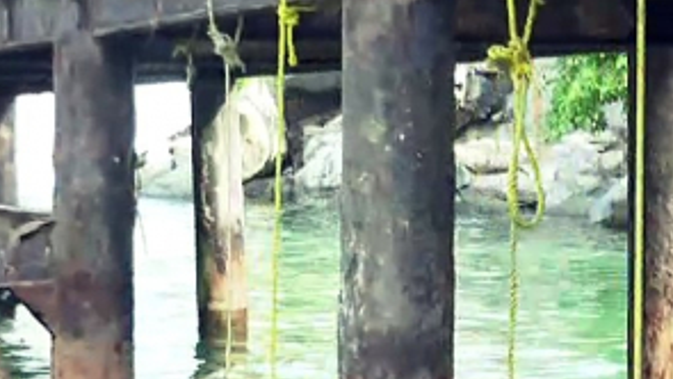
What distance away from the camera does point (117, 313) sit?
9692 mm

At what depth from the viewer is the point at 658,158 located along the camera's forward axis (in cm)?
1073

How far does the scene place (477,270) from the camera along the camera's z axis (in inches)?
931

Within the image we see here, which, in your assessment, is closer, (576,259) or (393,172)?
(393,172)

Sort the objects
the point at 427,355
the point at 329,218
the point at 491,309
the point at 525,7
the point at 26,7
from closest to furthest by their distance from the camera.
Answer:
the point at 427,355
the point at 525,7
the point at 26,7
the point at 491,309
the point at 329,218

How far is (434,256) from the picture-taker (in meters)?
6.82

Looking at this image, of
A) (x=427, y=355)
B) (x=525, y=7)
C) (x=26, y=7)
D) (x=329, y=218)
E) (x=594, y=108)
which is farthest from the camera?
(x=329, y=218)

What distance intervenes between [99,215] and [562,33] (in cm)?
258

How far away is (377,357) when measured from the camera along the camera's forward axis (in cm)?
680

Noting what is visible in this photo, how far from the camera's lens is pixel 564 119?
25239 mm

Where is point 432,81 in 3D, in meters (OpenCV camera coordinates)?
(0.35, -0.40, 6.81)

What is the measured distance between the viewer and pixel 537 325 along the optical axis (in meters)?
17.7

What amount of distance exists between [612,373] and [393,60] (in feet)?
26.0

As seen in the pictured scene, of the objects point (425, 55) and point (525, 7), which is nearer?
point (425, 55)

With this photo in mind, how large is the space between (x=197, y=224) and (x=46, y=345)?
1.69m

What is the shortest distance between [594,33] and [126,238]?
8.82ft

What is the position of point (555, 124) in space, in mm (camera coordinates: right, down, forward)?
(3032, -900, 25616)

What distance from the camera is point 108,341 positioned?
31.9 ft

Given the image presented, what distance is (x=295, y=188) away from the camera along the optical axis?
3865 centimetres

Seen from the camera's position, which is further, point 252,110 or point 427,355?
point 252,110

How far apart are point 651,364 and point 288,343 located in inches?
245

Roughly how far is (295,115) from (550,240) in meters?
13.8

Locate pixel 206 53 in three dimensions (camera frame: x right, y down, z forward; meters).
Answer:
(-0.74, -0.77, 10.57)
